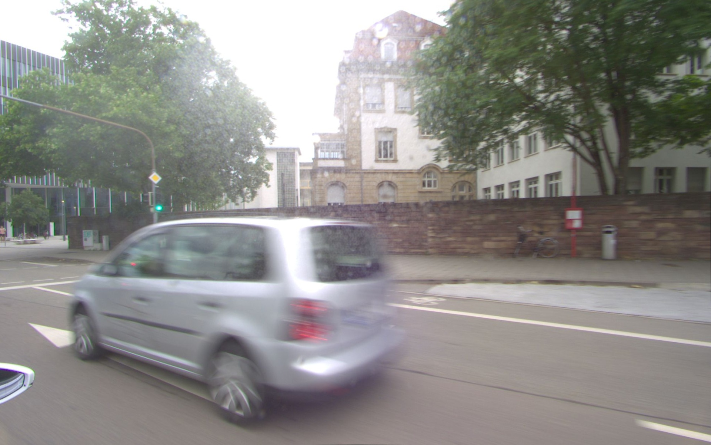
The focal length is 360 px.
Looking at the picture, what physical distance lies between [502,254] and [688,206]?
20.2 feet

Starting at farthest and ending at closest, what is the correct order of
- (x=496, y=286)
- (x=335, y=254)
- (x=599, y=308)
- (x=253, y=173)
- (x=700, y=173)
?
(x=253, y=173) > (x=700, y=173) > (x=496, y=286) > (x=599, y=308) > (x=335, y=254)

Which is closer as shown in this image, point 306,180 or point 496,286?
point 496,286

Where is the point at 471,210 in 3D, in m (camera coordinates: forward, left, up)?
(15.07, -4.80, 0.73)

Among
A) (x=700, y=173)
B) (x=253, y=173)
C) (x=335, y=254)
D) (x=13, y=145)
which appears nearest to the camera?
(x=335, y=254)

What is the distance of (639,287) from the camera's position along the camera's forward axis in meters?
8.96

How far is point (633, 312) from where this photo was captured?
23.0 feet

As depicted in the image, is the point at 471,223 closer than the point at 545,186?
Yes

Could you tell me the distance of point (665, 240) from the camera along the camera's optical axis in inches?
500

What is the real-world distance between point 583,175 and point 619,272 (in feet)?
38.9

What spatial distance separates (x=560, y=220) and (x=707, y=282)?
5.42m

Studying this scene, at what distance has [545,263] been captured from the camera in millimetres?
12677

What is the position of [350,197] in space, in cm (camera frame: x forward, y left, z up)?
(3282, 52, 276)

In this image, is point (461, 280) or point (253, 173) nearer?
point (461, 280)

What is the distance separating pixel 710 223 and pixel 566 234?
4.28m

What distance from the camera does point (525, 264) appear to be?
12462mm

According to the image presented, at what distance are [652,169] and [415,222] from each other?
50.1 feet

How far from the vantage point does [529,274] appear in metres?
10.5

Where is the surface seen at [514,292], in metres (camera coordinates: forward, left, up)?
(8.94, -3.91, -1.48)

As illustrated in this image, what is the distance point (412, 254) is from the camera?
3490 mm

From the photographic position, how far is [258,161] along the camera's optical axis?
29887 millimetres

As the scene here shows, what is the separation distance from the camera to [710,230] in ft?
40.1

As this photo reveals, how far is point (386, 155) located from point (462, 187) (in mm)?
8479
